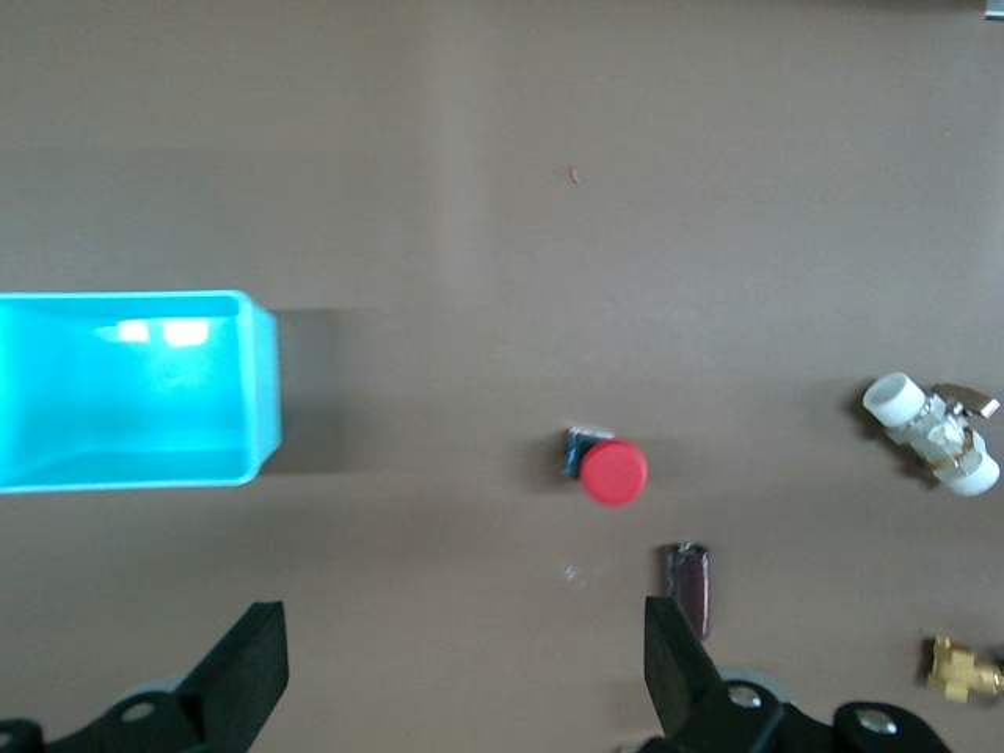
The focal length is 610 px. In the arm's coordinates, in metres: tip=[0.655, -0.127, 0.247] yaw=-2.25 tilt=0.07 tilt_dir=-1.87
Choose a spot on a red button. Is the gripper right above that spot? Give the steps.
Red button: pixel (615, 466)
Where the gripper would land: (467, 452)
Gap right in the image ≈ 0.083 m
Gap up in the image ≈ 0.002 m
Image right, in the arm's axes = (cos(yaw), sin(yaw)) = (cos(-2.25), sin(-2.25)) = (-0.628, -0.778)
Image up, in the arm's axes = (-sin(yaw), cos(yaw)) = (0.778, -0.628)
Move = gap right × image right + gap up × image up = 0.083 × (-0.628, -0.778) + 0.002 × (0.778, -0.628) = (-0.051, -0.066) m
New position = tip + move = (0.655, -0.127) + (-0.051, -0.066) = (0.604, -0.193) m
Length of the move = √((-0.051)² + (-0.066)²) = 0.083 m
Lined up (within 0.02 m)? 0.083 ≥ 0.02, so no
